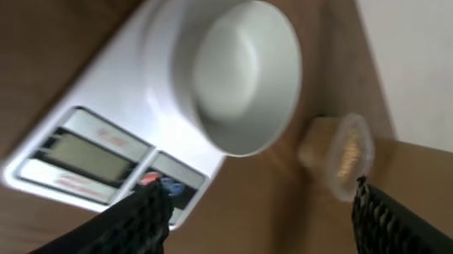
[INFO] the white rectangular digital scale at x=108, y=142 fingertip range: 153 mm
